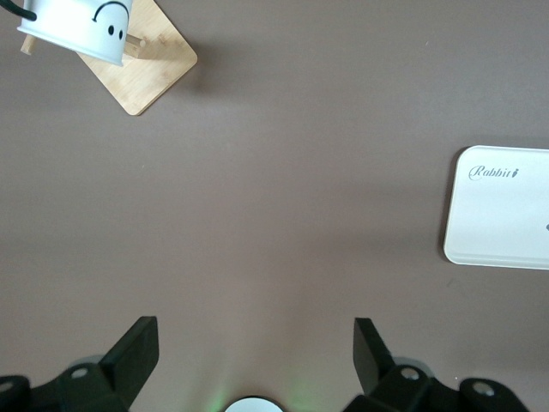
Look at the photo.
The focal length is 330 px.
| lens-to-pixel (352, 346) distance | 671 millimeters |
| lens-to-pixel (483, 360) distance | 668 millimeters |
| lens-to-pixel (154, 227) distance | 639 millimeters |
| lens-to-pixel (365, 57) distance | 571 millimeters |
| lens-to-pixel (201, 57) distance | 580 millimeters |
